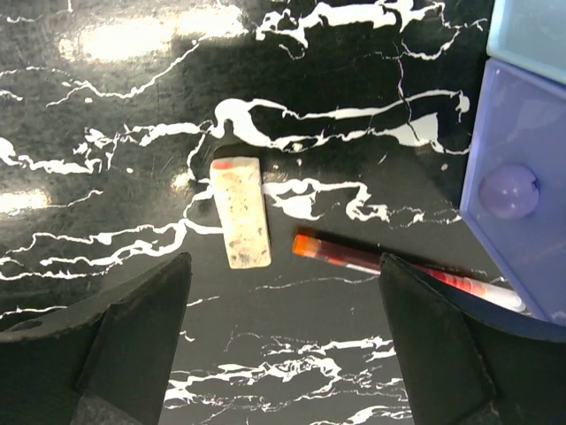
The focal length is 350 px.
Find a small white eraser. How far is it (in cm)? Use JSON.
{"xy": [240, 212], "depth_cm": 15.3}
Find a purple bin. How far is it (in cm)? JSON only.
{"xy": [522, 230], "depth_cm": 12.3}
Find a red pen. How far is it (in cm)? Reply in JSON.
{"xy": [348, 255], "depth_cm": 17.7}
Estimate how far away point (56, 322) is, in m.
0.077
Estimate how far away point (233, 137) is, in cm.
14.5
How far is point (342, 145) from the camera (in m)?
0.149
